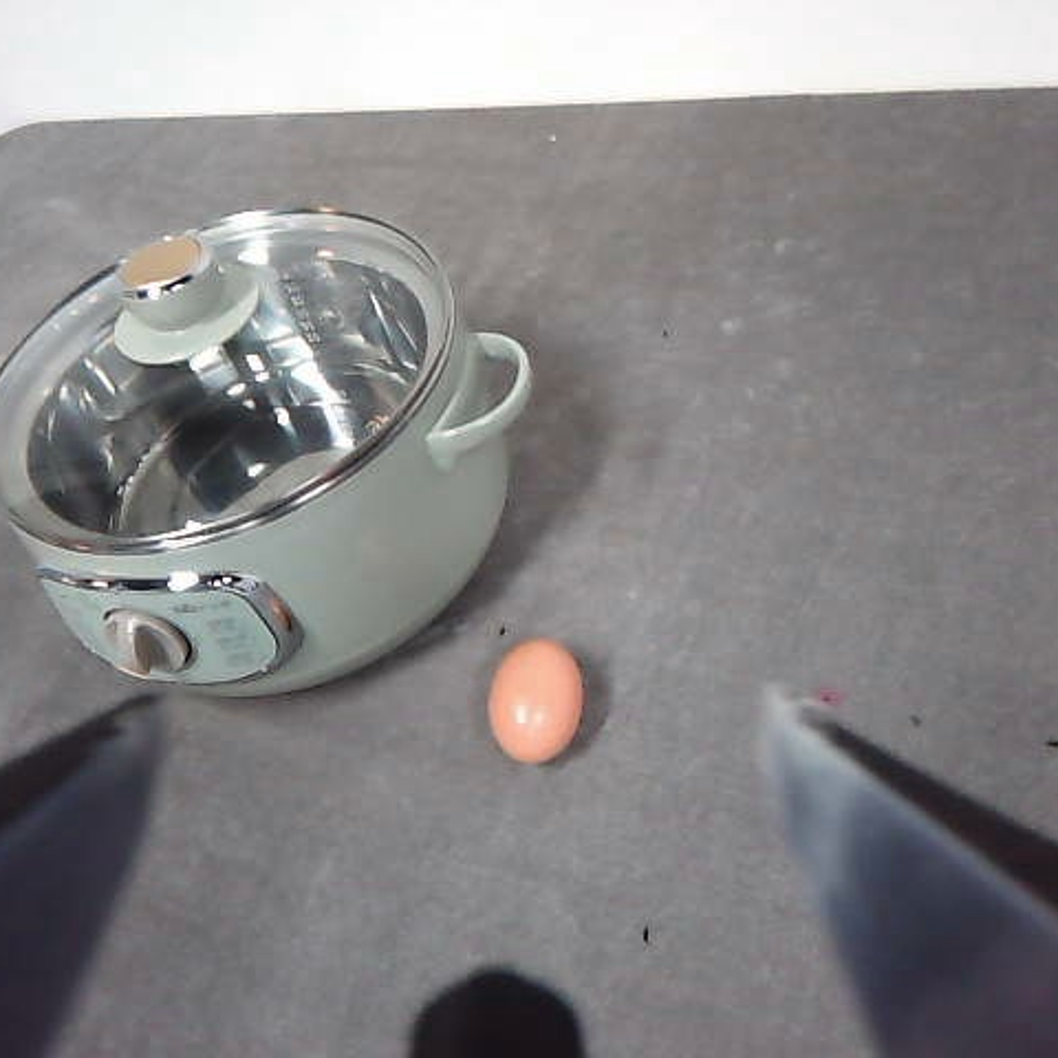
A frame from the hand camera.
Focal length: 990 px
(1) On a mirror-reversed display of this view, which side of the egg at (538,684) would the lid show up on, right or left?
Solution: Right
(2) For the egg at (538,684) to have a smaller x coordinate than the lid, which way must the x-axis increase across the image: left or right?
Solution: Left
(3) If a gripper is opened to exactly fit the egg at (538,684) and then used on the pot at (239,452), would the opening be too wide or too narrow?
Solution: Too narrow
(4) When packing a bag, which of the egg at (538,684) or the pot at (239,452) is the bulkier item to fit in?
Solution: The pot
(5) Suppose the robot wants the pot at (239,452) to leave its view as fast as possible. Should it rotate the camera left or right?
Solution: Right
